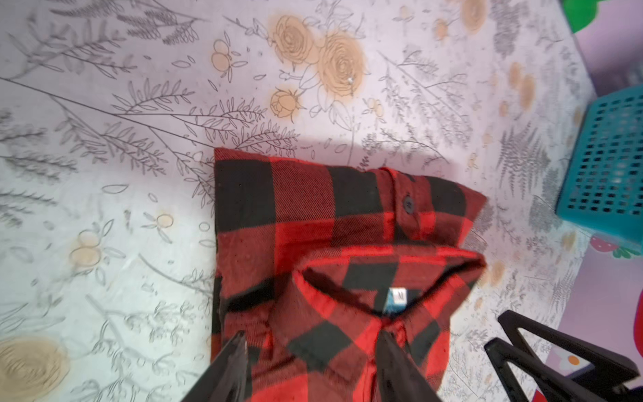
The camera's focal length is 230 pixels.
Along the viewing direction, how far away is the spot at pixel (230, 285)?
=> Approx. 131 millimeters.
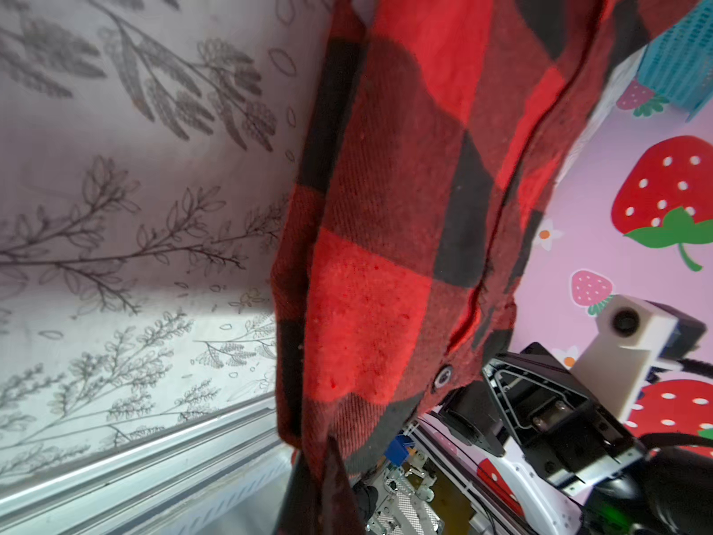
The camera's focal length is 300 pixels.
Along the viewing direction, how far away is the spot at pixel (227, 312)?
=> Approx. 122 millimeters.
